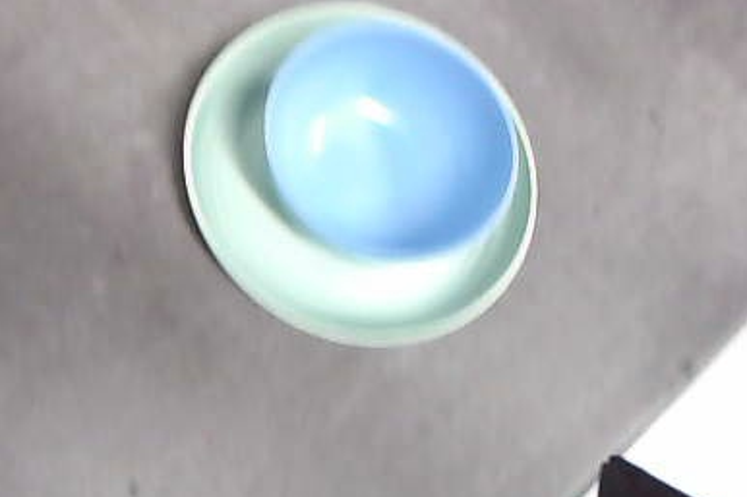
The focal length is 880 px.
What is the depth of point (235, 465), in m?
0.443
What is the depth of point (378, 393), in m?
0.470
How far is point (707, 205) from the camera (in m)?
0.547
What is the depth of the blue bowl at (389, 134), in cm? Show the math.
True size ≈ 13.0 cm
Edges: (378, 20), (403, 257)
Size in the image = √((403 − 378)² + (257 − 20)²) = 238 px
Distance = focal length × true size / size in the image = 880 × 13.0 / 238 = 48.1 cm
